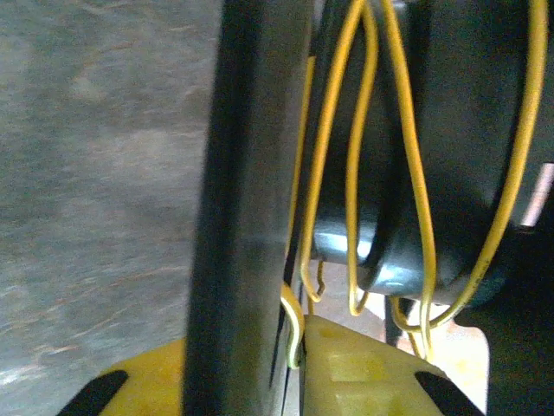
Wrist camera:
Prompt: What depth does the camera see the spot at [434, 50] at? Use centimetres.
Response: Roughly 9.8 cm.

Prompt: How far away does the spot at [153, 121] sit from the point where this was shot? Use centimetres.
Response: The spot at [153, 121] sits about 14.1 cm away.

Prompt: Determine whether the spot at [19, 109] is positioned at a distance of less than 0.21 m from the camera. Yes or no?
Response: Yes

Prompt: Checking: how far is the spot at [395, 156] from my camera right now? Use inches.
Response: It's 4.0 in away.

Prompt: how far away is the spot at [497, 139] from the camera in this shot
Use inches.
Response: Looks like 3.8 in.

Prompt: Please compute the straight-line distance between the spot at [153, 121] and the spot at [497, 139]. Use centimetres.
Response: 12.4 cm or so.

